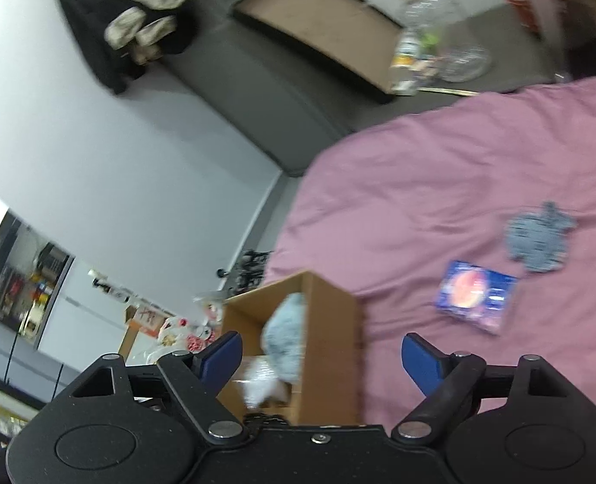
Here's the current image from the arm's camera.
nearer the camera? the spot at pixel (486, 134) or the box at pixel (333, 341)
the box at pixel (333, 341)
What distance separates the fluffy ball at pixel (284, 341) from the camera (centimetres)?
31.9 cm
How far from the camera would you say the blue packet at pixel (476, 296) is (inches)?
9.9 in
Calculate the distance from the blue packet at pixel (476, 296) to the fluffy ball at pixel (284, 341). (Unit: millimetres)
193 mm
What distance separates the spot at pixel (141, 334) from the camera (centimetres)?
219.4 cm
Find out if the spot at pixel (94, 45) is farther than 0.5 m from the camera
yes
